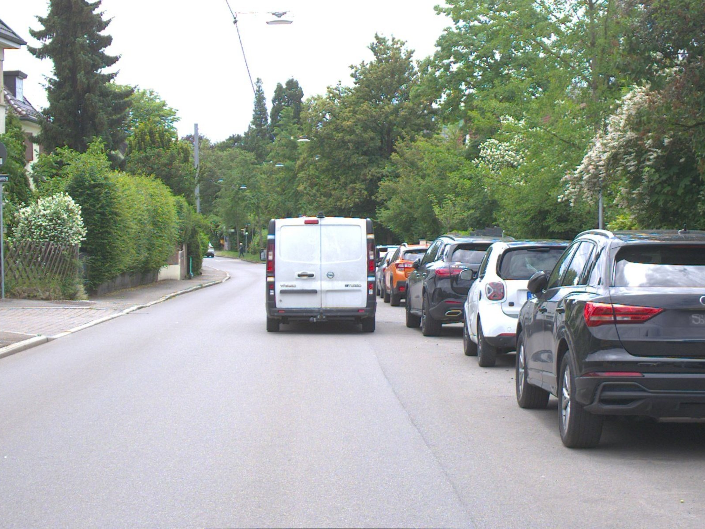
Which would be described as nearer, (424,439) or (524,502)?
(524,502)

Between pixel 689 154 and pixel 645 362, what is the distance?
39.4 feet

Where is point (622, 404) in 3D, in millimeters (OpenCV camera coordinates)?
(1845, 950, 10364)

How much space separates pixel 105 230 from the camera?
4192cm

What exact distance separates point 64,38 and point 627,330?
4833 centimetres

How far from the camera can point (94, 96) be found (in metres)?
56.8

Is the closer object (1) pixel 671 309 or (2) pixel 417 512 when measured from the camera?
(2) pixel 417 512

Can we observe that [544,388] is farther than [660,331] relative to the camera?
Yes

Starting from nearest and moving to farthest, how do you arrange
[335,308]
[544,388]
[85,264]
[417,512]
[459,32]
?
1. [417,512]
2. [544,388]
3. [335,308]
4. [85,264]
5. [459,32]

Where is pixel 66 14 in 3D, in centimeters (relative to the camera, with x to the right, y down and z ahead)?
(-1085, -941, 5702)

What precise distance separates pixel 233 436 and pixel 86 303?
77.0ft

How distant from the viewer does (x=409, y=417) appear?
501 inches

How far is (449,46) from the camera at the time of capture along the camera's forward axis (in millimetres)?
62990

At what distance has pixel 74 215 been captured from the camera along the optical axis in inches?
1494

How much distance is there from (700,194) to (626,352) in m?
11.8

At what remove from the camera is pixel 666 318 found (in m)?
10.3

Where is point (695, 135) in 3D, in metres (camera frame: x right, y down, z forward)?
(4.29, -1.60, 18.94)

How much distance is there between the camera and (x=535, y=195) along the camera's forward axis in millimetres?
32953

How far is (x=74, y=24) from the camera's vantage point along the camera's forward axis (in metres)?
56.1

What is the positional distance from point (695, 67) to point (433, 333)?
7556 millimetres

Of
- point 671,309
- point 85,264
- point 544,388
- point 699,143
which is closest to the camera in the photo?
point 671,309

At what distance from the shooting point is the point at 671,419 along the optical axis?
34.4 feet

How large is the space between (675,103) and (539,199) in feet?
53.8
